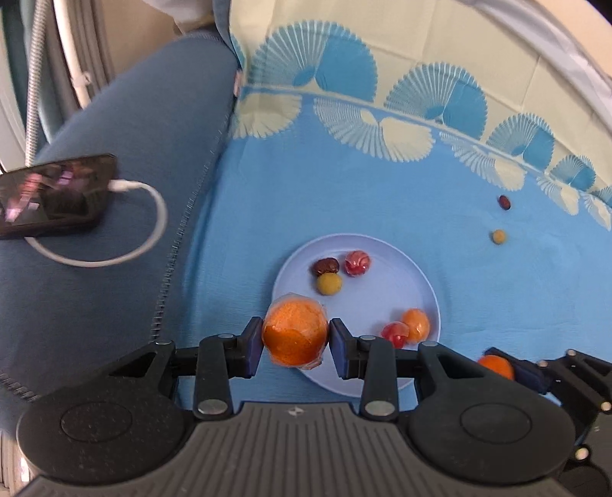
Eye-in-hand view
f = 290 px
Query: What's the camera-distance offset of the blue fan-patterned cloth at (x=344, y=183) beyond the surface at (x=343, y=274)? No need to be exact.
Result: 0.10 metres.
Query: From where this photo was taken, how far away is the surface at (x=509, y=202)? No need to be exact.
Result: 0.47 metres.
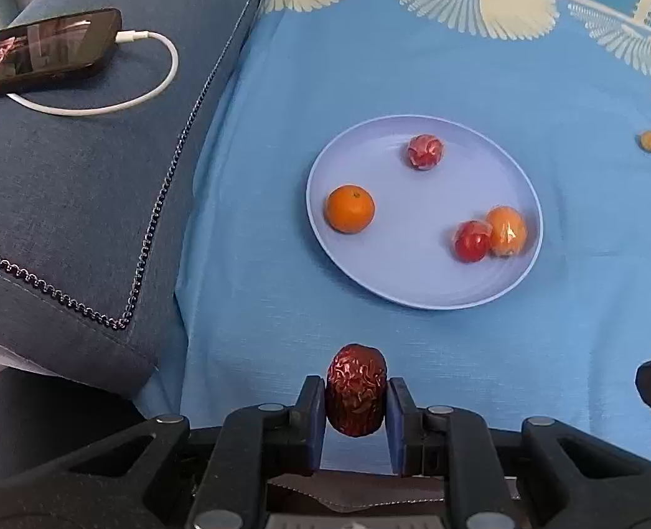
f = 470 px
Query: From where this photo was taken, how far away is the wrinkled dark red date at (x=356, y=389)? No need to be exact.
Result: 0.13 metres.
